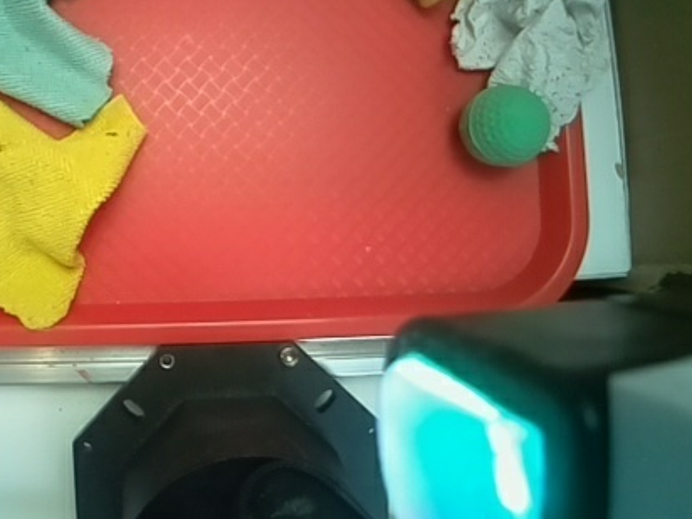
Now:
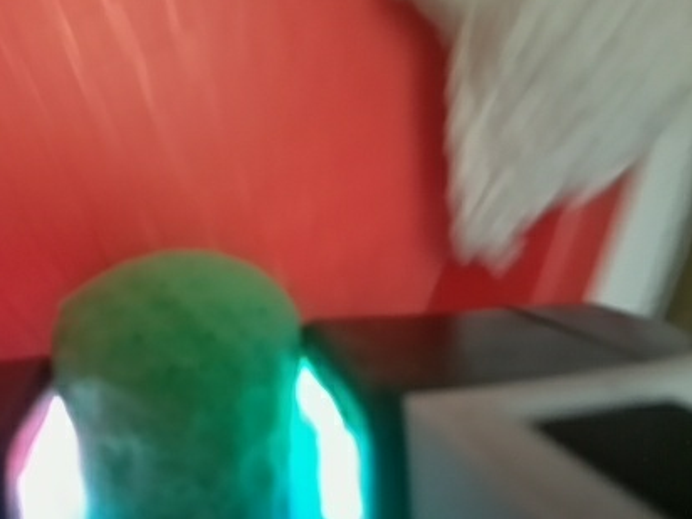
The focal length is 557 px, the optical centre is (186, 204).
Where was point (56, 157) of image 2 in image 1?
[417, 161]
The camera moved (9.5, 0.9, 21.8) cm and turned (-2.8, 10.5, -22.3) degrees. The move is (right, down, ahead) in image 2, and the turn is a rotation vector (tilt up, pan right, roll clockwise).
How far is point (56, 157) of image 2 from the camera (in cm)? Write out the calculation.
Match in image 1: (417, 161)
Lens distortion: small
Without the rotation = (417, 161) rotated by (2.8, -10.5, 22.3) degrees = (311, 204)
Shift in x = 311 - 56 = 255 px
Pixels from centre = 311 - 186 = 125 px
Depth = (focal length * move right - pixels from centre * move ahead) / shift = (557 * 9.5 - 125 * 21.8) / 255 = (5291.5 - 2725) / 255 = 2566.5 / 255 = 10.1 cm
